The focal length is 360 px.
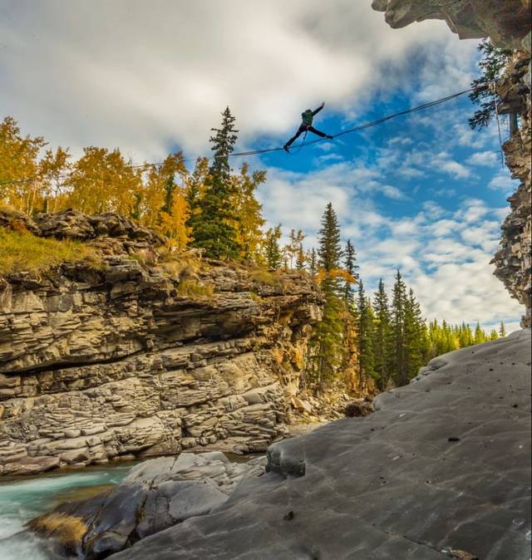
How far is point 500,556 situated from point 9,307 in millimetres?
21669

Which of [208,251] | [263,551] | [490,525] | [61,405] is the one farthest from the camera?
[208,251]

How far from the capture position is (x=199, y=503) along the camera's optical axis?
7.83 metres

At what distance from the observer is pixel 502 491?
4031mm

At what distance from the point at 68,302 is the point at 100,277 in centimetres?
213

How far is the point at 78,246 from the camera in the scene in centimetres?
2116

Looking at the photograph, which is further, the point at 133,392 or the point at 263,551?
the point at 133,392

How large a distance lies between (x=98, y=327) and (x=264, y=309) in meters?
10.6

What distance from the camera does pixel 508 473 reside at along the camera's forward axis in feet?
13.5

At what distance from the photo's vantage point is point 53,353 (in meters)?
19.2

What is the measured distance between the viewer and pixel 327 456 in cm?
666

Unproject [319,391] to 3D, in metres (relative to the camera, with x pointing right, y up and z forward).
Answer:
(5.44, -11.34, 36.69)

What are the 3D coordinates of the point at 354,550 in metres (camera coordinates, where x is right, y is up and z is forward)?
(1.08, -3.30, 4.41)

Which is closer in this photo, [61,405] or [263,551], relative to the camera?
[263,551]

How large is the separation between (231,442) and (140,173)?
27.3 meters

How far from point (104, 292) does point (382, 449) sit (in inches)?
757

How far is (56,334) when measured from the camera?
63.6 ft

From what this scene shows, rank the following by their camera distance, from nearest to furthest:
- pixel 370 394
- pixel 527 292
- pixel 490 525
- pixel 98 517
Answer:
pixel 527 292 < pixel 490 525 < pixel 98 517 < pixel 370 394

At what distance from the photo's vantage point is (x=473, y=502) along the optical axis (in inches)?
163

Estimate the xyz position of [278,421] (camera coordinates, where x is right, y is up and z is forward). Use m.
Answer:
(0.81, -8.96, 22.88)

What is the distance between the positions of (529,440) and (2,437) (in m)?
21.5

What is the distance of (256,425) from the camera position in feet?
71.0
